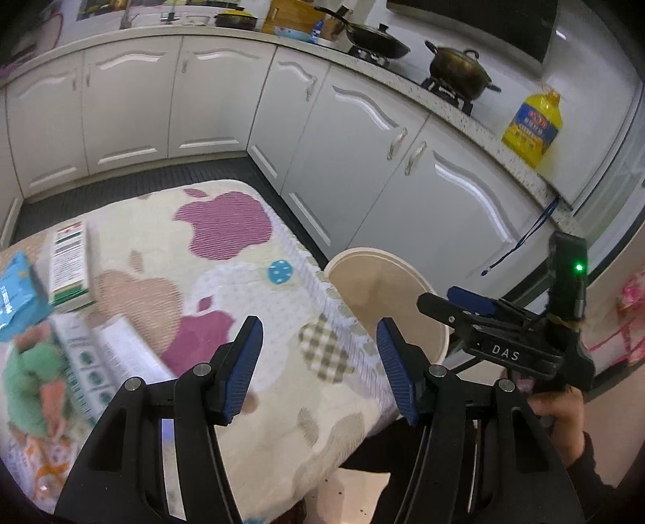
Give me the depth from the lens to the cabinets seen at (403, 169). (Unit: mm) 617 millimetres
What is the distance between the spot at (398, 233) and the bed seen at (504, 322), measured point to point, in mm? not in the image
